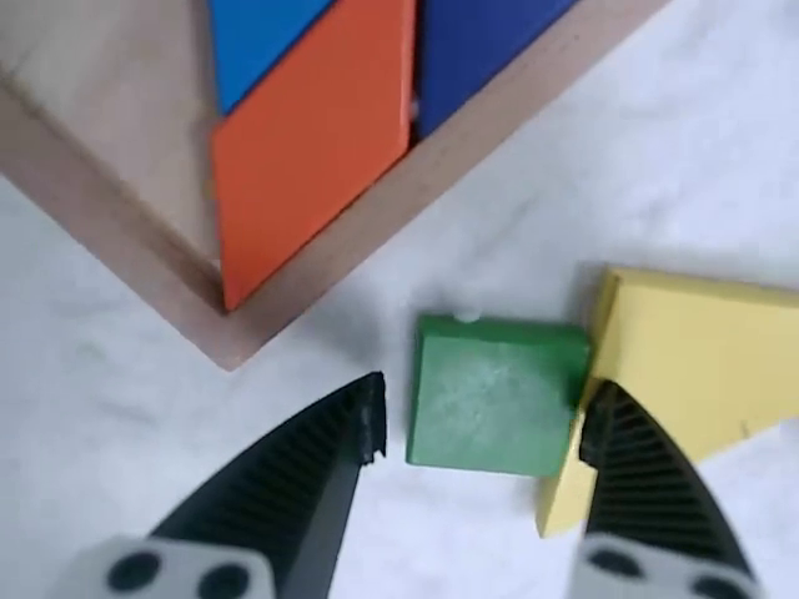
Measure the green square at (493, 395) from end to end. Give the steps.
Real size: about 3.6 cm
Endpoints: (411, 389), (578, 402)
Size in the image = sqrt((578 - 411)^2 + (402 - 389)^2) = 168 px
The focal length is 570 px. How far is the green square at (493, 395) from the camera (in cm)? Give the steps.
Depth = focal length * real size / size in the image = 570 * 3.6 / 168 = 12.2 cm
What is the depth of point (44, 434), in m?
0.13
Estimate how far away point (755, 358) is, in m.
0.11
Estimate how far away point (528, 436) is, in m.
0.13
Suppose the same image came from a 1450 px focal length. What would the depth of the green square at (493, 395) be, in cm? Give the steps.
Depth = focal length * real size / size in the image = 1450 * 3.6 / 168 = 31.1 cm
